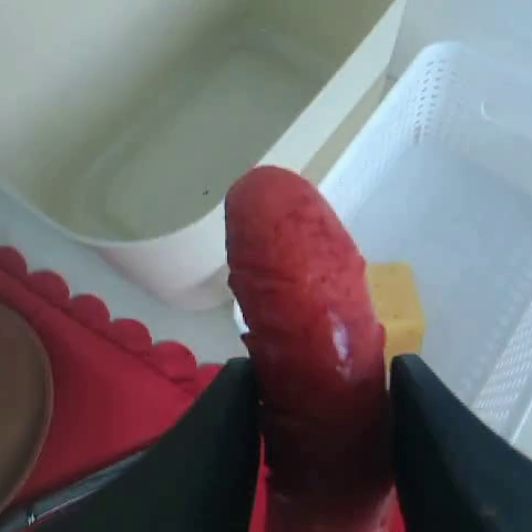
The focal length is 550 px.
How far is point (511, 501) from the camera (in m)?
0.066
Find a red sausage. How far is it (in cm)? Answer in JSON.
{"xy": [314, 343], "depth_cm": 9.7}
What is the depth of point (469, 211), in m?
0.386
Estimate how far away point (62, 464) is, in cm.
33.0
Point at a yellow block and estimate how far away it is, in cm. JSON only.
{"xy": [392, 287], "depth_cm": 34.2}
